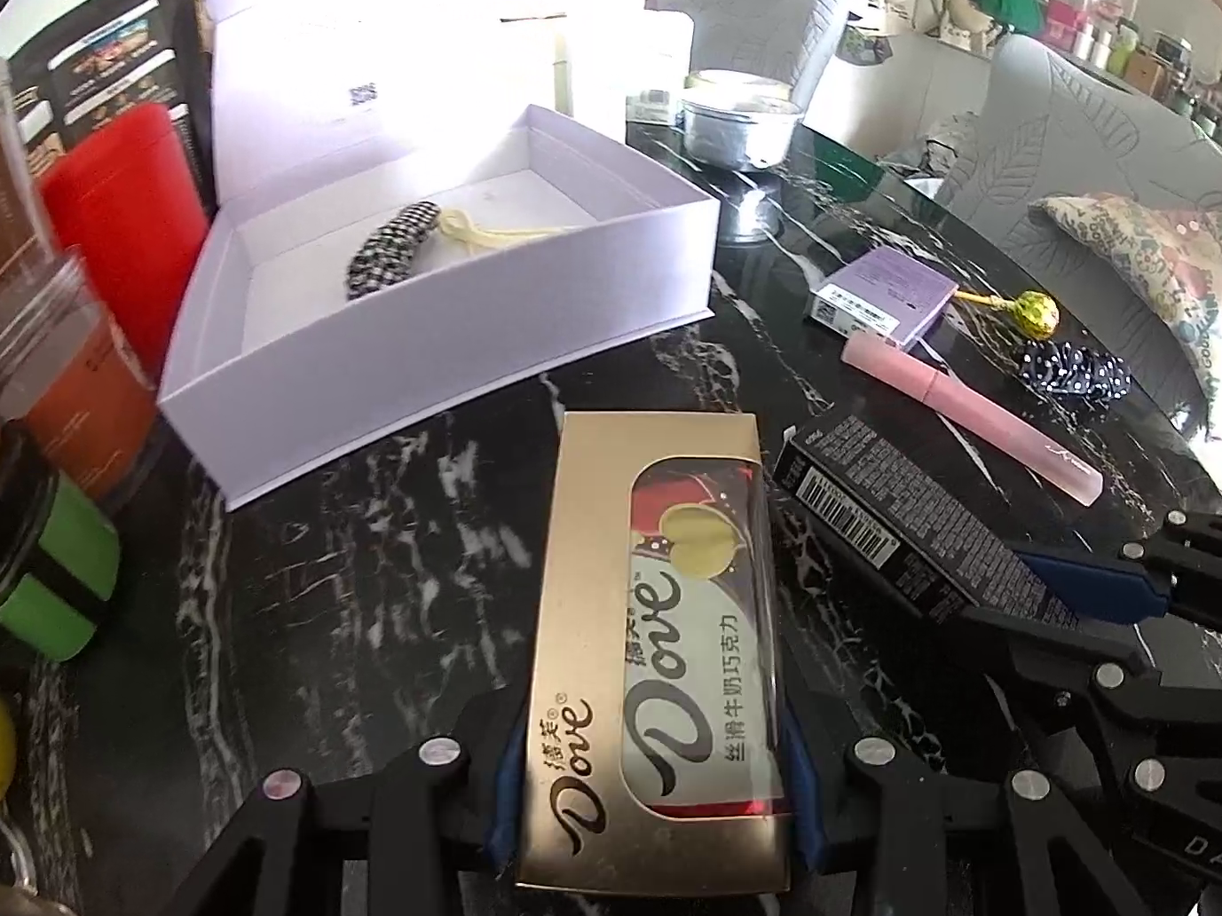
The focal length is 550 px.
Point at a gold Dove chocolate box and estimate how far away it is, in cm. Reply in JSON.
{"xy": [654, 643], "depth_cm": 9.1}
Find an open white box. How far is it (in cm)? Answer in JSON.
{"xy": [441, 367], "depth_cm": 18.3}
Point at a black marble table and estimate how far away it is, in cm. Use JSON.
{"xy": [343, 580], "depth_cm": 15.5}
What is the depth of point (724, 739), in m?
0.084
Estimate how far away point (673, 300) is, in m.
0.218
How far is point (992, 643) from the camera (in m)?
0.114
